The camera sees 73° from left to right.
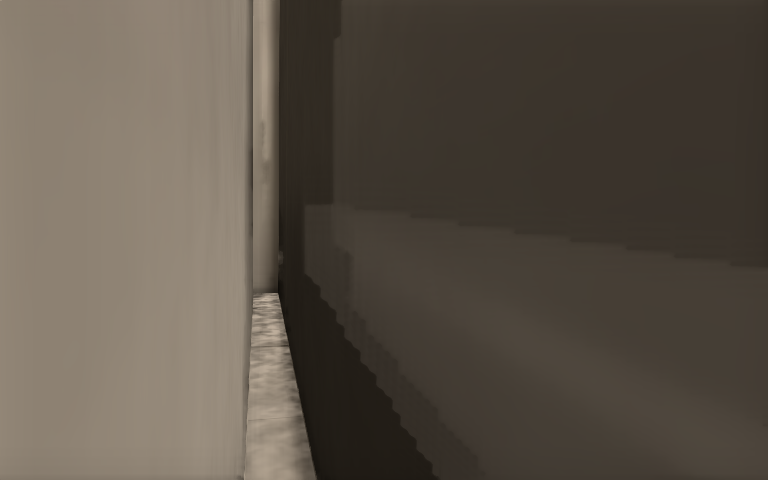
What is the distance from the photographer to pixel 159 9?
0.10m

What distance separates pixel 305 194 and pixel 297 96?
0.30 m

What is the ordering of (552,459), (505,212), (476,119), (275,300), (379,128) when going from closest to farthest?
(552,459) → (505,212) → (476,119) → (379,128) → (275,300)

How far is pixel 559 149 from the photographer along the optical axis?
0.473ft

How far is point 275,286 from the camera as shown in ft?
6.85

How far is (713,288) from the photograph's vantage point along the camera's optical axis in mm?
95

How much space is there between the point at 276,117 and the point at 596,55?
200.9 centimetres

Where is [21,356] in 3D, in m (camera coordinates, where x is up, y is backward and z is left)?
(-0.009, -0.041, 0.029)

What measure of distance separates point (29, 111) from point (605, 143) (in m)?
0.12

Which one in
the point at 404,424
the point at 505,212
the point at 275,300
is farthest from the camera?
the point at 275,300

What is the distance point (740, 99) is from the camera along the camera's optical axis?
9.0 centimetres

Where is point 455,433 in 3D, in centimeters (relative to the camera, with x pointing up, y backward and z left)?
(-8.2, -22.0, -3.0)

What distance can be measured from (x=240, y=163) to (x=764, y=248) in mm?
531

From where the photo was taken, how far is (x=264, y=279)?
2075 millimetres

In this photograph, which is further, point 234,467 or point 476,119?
point 234,467

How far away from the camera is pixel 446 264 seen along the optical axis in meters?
0.23

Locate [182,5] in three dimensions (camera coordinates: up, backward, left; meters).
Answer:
(0.058, -0.129, 0.050)

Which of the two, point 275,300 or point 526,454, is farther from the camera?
point 275,300

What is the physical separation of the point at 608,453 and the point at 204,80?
16.9 cm

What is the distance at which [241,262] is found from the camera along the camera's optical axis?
1.975 feet

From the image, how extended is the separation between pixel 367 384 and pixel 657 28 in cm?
33.3

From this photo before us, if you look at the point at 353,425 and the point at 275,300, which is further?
the point at 275,300

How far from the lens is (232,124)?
384 mm
